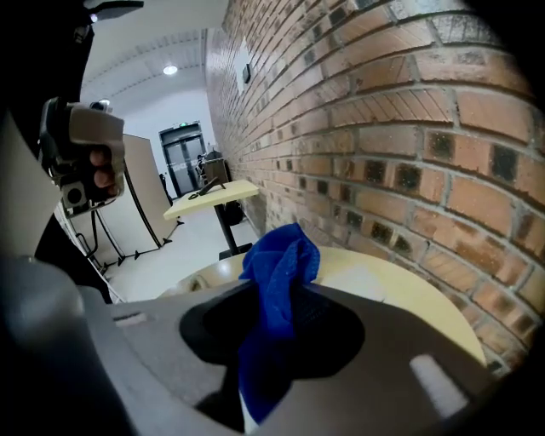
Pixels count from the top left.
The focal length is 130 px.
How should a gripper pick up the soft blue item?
Pinch a fold of the fabric firmly and lift it slowly so it doesn't slip.
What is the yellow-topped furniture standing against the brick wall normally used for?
Putting things on or working at
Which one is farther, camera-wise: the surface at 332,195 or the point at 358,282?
the surface at 332,195
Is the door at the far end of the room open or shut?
The door at the far end looks shut.
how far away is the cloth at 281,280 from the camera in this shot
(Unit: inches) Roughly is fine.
4 inches
